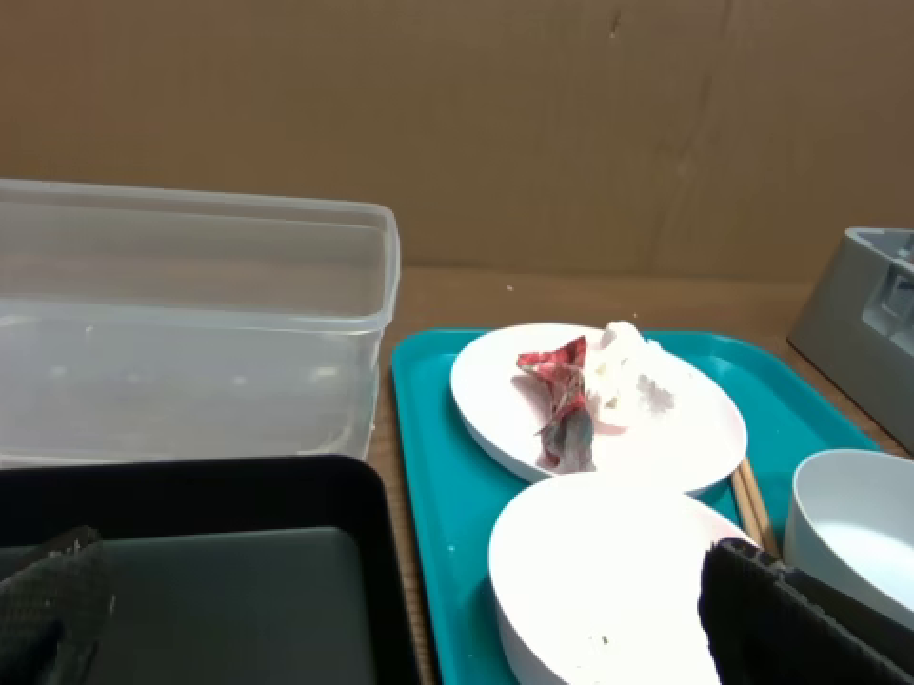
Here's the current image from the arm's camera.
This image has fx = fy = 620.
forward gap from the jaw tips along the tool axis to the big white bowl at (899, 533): 17.7 cm
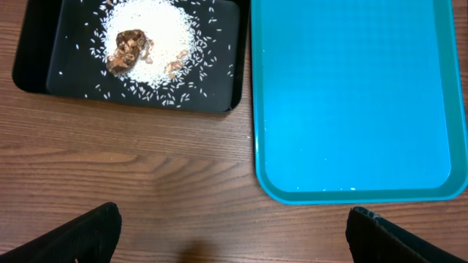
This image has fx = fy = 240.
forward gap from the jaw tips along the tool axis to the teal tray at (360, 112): 24.9 cm
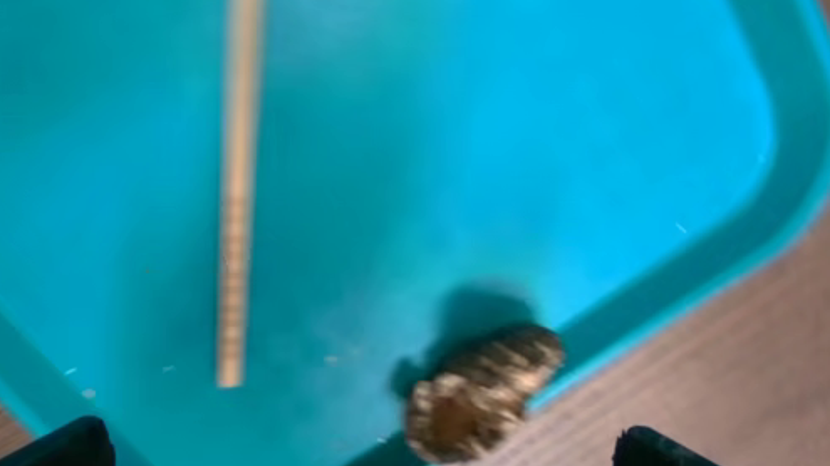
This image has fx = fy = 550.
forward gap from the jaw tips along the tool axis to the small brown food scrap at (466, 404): 8.4 cm
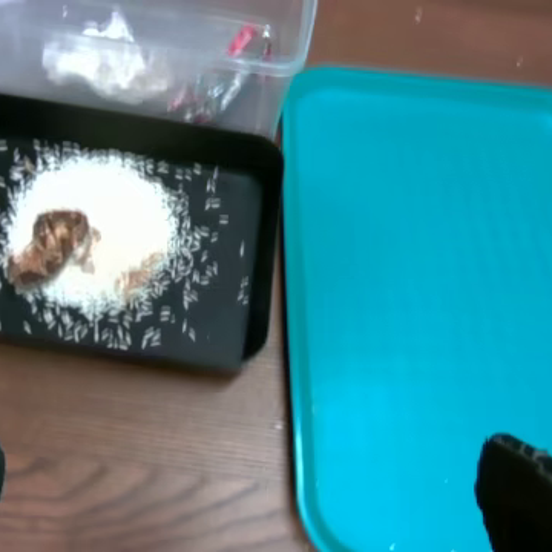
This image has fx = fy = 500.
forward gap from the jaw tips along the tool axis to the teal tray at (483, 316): 25.2 cm
